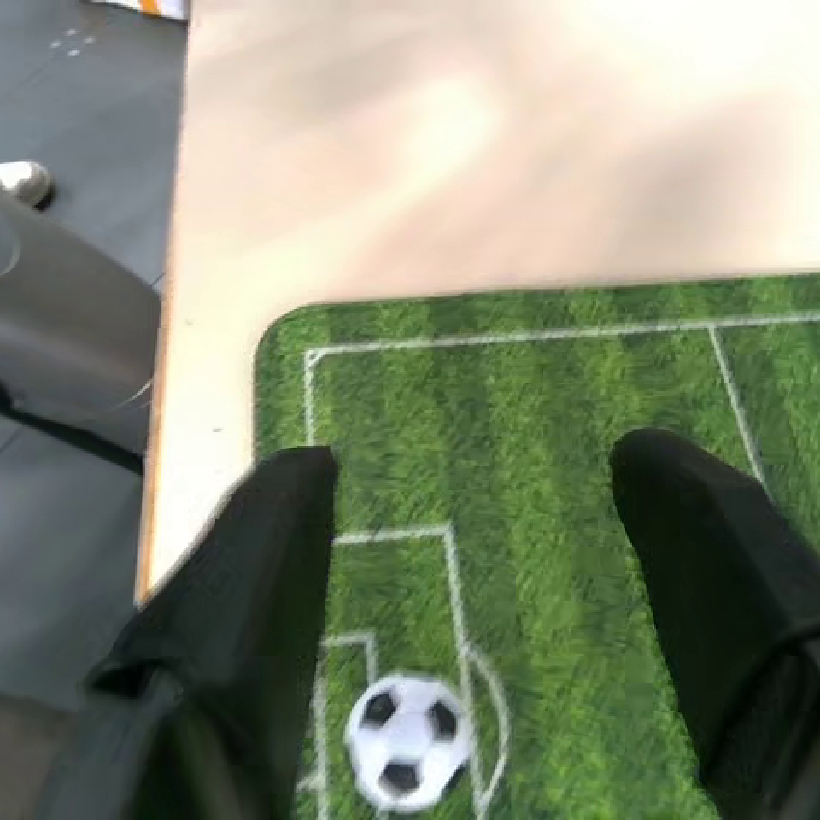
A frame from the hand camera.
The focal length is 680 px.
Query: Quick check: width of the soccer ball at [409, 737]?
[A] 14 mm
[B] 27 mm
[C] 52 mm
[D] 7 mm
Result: B
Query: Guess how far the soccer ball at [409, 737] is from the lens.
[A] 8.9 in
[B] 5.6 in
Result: B
